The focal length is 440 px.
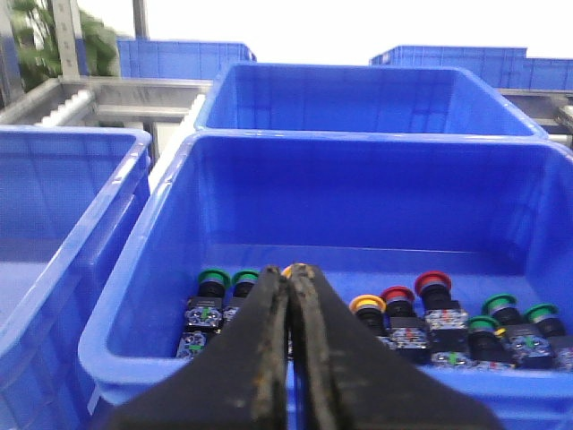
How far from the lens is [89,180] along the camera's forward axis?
1.728 ft

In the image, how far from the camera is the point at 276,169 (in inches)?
20.42

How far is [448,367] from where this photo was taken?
15.99 inches

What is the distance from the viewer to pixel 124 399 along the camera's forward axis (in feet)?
0.825

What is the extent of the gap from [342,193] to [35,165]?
36.3 centimetres

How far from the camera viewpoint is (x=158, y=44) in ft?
4.500

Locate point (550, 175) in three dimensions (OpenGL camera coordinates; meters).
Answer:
(0.294, 0.024, -0.498)

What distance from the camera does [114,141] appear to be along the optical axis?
502 mm

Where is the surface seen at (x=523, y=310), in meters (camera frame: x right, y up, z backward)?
(0.264, -0.127, -0.498)

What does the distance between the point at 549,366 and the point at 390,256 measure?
8.05 inches

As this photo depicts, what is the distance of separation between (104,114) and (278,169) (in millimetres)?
801

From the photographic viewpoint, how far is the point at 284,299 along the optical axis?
0.096 meters

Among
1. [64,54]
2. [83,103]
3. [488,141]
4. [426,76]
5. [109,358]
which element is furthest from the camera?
[64,54]

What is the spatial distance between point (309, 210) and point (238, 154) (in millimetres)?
114

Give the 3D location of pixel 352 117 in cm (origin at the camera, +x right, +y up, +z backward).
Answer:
(11.8, 14.2, -79.8)

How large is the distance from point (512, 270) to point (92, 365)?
49.7cm

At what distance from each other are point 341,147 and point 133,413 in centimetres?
46.4

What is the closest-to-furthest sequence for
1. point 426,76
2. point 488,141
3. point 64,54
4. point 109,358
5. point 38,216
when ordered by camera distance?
1. point 109,358
2. point 488,141
3. point 38,216
4. point 426,76
5. point 64,54

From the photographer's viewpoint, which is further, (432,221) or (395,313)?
(432,221)

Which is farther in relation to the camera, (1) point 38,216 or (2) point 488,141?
(1) point 38,216

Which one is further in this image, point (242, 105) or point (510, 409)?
point (242, 105)

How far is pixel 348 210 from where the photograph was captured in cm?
54.8

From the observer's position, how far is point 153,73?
55.59 inches
